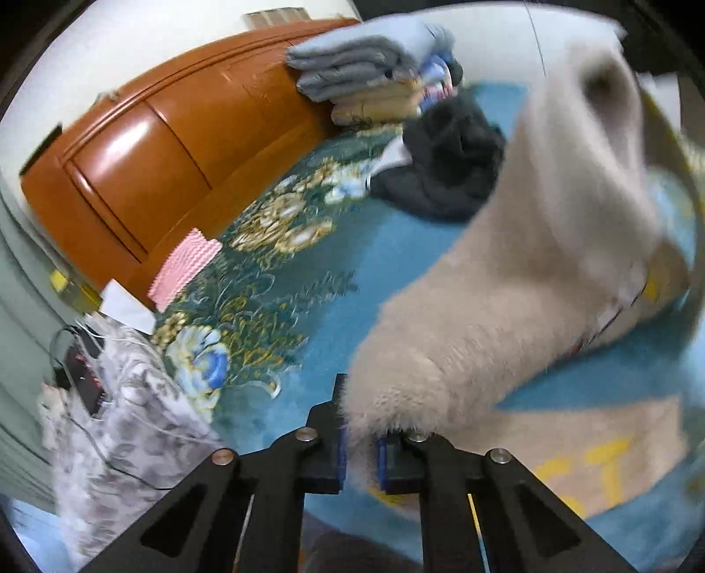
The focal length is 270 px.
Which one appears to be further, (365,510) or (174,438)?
(174,438)

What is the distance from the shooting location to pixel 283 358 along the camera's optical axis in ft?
1.074

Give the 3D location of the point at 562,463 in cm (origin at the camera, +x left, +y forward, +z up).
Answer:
(-16.2, 14.0, -12.1)

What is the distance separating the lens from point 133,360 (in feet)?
1.083

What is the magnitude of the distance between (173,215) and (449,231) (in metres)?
0.682

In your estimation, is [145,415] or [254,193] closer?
[145,415]

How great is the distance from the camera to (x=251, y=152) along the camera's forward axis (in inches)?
28.03

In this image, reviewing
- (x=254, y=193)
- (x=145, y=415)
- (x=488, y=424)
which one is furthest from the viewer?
(x=254, y=193)

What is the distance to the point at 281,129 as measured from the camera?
0.765m

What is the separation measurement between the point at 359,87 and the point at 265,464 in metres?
1.020

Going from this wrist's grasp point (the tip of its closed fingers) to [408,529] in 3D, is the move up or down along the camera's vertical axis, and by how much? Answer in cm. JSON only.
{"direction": "down", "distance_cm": 14.8}

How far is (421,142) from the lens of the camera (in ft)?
1.408

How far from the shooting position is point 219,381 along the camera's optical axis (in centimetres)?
34.2

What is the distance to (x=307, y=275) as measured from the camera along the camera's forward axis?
0.421 metres

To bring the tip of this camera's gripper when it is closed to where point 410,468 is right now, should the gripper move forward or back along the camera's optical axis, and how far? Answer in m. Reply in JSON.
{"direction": "back", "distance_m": 0.063}

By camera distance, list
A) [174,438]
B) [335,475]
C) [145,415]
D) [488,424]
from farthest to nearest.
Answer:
[174,438]
[145,415]
[488,424]
[335,475]

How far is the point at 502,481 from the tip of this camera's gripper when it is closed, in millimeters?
87

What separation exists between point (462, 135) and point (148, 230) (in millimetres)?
737

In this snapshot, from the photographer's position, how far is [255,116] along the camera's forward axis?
672 mm

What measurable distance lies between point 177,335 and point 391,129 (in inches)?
34.47

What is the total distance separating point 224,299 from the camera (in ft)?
1.524

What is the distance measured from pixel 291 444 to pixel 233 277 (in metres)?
0.500

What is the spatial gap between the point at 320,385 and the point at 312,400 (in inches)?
0.76

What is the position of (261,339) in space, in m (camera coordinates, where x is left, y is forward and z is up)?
(0.133, 0.361, -0.042)

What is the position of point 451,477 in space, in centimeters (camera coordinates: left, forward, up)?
(-2.5, 5.8, -4.4)

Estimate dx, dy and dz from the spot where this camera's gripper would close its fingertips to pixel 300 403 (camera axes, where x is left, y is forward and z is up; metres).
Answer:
(0.061, 0.150, -0.067)
